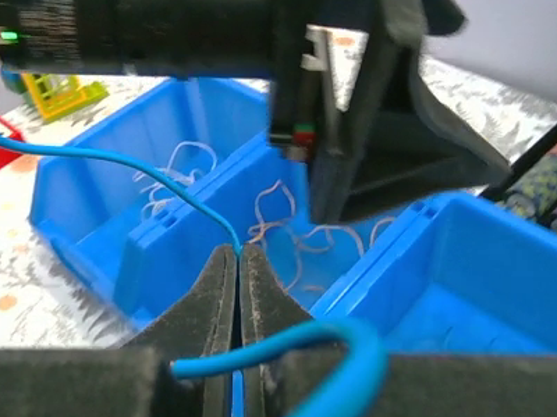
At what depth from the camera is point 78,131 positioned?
70.0 centimetres

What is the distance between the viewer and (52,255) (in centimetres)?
56.3

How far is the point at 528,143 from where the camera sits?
63.3 centimetres

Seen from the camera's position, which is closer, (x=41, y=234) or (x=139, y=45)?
(x=139, y=45)

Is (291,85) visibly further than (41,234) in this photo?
No

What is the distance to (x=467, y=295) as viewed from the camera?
1.613 ft

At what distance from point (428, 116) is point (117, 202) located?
0.46 meters

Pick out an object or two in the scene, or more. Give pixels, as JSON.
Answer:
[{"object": "blue cable", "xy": [348, 338]}]

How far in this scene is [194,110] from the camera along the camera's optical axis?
60.4 centimetres

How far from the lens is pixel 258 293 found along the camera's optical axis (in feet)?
0.34

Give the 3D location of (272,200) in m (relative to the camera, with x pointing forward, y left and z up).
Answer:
(0.530, 0.007, 0.008)

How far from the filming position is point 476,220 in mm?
434

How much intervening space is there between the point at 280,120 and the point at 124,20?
69 mm

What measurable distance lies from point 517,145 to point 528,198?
130 mm

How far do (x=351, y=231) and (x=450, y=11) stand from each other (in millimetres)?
306

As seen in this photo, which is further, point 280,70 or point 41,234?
point 41,234

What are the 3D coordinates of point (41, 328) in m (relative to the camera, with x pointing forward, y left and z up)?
(0.504, 0.224, -0.113)

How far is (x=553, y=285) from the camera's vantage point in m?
0.42
